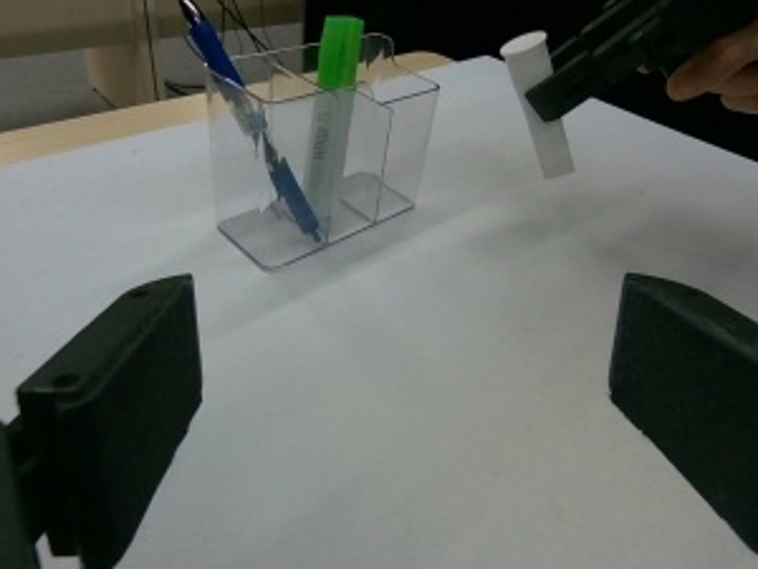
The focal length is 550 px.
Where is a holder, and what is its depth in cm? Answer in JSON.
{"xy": [324, 142], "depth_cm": 28.5}
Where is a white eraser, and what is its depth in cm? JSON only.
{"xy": [526, 54], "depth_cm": 31.5}
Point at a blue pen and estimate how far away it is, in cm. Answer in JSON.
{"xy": [200, 31], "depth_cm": 27.1}
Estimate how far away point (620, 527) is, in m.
0.215
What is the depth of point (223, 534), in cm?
19.7
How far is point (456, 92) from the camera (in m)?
0.567
